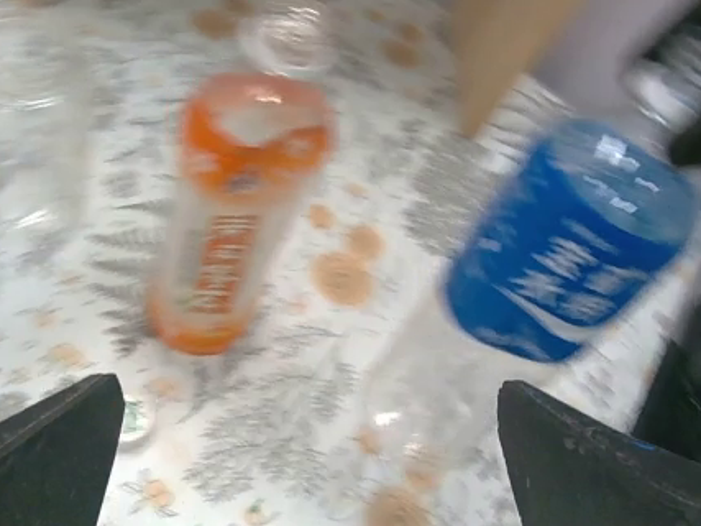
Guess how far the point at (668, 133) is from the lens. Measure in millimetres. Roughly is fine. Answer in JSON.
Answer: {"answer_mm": 184}
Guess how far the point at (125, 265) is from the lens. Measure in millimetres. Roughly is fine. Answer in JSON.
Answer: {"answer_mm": 406}
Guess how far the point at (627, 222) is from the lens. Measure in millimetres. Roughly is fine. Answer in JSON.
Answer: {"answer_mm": 196}
